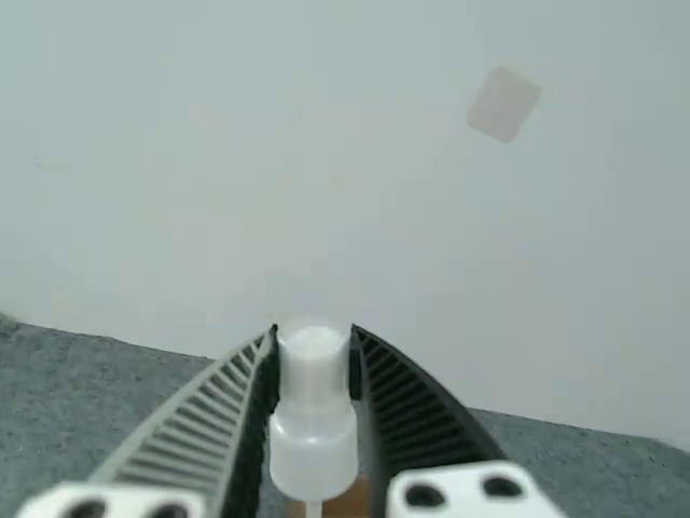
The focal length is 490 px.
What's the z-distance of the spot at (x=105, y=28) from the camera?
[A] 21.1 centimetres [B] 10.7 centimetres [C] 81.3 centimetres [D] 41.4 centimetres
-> [D] 41.4 centimetres
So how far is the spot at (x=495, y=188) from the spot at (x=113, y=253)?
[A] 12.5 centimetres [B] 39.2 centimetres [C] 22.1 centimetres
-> [B] 39.2 centimetres
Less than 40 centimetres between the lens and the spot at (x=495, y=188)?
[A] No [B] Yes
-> [A] No
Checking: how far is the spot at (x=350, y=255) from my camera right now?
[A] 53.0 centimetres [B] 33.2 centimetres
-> [A] 53.0 centimetres
